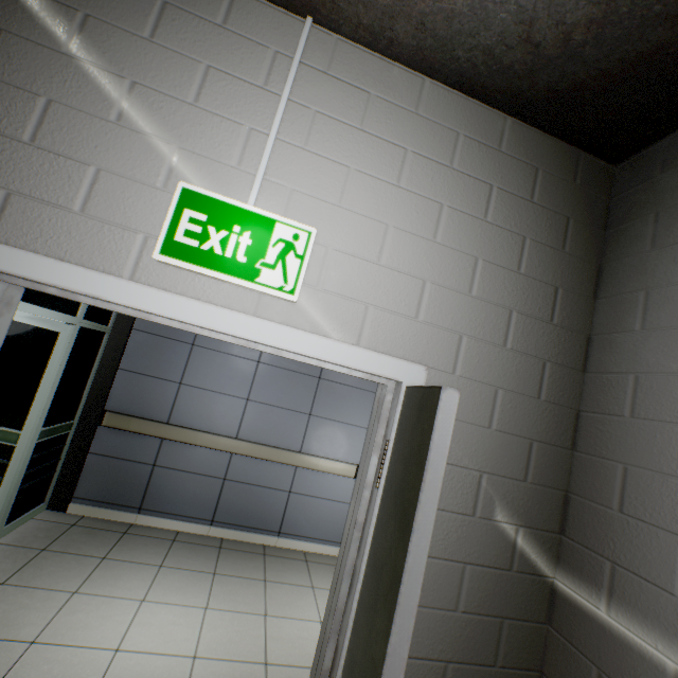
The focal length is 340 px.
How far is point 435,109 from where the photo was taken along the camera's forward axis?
4.64 feet

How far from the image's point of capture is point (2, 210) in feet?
3.38

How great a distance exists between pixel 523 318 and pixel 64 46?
1913 millimetres

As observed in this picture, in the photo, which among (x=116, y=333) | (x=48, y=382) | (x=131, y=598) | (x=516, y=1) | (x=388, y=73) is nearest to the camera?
(x=516, y=1)

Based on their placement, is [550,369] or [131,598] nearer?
[550,369]

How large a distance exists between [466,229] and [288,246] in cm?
74

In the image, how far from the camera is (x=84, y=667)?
81.5 inches

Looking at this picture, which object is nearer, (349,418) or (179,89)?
(179,89)

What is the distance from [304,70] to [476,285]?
107cm

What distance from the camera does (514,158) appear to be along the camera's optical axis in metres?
1.48

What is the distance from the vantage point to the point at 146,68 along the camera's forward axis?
1.17m

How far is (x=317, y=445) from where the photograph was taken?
4387mm

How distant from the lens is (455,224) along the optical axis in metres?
1.38

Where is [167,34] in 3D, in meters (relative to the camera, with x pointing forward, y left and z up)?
(1.19, 0.60, 1.07)

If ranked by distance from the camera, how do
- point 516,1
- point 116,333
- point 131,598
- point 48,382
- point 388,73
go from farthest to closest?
point 116,333 > point 48,382 > point 131,598 > point 388,73 > point 516,1

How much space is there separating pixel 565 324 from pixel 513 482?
0.70m

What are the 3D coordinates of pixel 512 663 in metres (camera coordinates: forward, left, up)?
(1.27, -0.65, -1.21)

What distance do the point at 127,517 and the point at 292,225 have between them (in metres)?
4.20

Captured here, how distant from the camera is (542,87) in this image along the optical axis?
4.39ft

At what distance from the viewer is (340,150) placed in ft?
4.26

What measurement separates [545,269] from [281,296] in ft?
3.74

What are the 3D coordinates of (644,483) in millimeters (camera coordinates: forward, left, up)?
(1139, -1027, -486)

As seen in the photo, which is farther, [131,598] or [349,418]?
[349,418]
